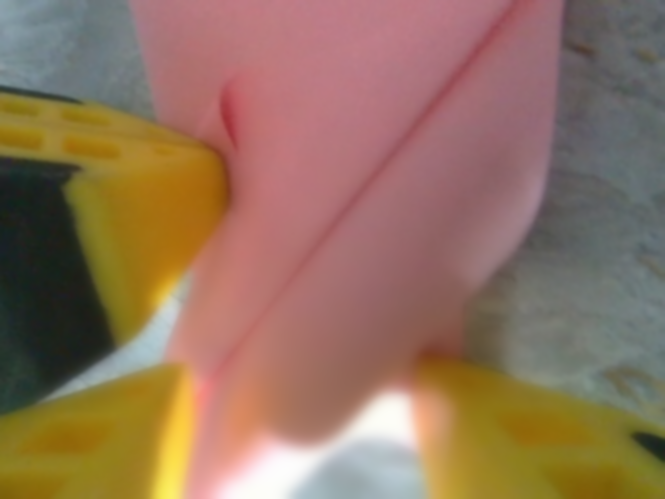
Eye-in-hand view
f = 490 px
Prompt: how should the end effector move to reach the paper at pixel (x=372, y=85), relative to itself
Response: right: 11 mm; up: 54 mm; forward: 13 mm

